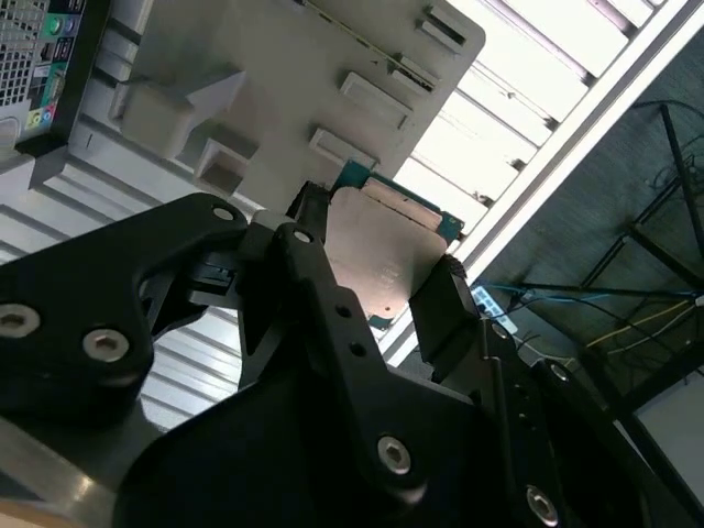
1. Find the real distance, not the image one, between the spot at (x=459, y=73) and the spot at (x=175, y=361). In centimetres, please. Roughly is fine. Number only.
40
2. Find the real distance, not the image one, between the spot at (x=605, y=75) and the spot at (x=321, y=339). In centimetres, please. Roughly is fine. Number only.
36
3. Find the real distance, not the image one, between the spot at (x=127, y=414) and the spot at (x=598, y=113). In centimetres, please. Roughly is fine. Number only.
39
4. Estimate depth: the spot at (x=175, y=361). In centimetres, please. Roughly is fine. Number only.
48
5. Is the spot at (x=321, y=339) farther from the camera than the spot at (x=459, y=73)? Write 1 for yes and 0 for no.
0
6. From the viewpoint of this shot, is the spot at (x=605, y=75) under 50 cm away? Write 1 for yes and 0 for no.
1
7. Give me the range from the camera to the spot at (x=598, y=113). In centimetres, please. Roughly is fine. Number only.
34
